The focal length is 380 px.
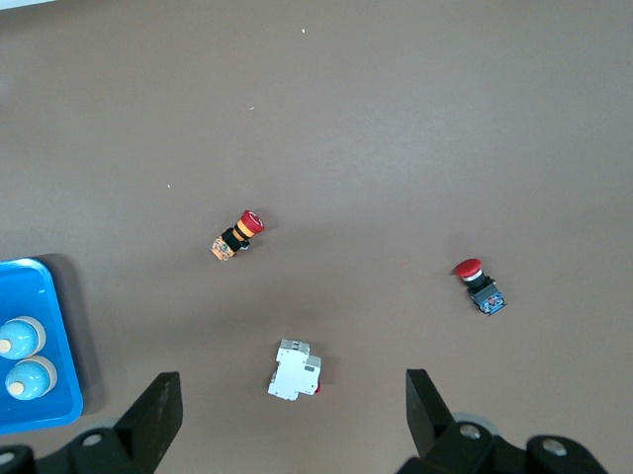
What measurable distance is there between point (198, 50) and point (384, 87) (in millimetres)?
266

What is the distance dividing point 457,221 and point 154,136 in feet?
1.494

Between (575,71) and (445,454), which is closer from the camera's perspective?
(445,454)

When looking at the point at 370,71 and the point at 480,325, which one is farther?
the point at 480,325

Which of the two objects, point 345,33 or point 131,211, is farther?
point 131,211

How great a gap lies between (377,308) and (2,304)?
22.85 inches

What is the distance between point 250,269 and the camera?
0.573m

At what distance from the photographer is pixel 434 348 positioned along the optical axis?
577mm

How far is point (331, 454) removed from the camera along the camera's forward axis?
60.7 centimetres

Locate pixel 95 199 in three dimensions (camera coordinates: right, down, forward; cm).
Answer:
(-33.4, -5.8, 56.8)

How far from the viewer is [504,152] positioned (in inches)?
21.11

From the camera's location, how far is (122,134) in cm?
55.4

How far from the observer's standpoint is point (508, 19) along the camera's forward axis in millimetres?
514

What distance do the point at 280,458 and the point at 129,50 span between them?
2.164ft

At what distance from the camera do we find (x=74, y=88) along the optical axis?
0.548m

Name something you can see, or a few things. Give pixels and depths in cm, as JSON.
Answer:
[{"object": "bell", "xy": [20, 338], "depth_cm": 56.3}, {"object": "tray", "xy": [59, 326], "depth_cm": 56.3}]

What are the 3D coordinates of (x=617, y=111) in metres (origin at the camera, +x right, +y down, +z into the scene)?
(0.412, -0.176, 0.523)

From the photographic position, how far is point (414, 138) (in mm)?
539
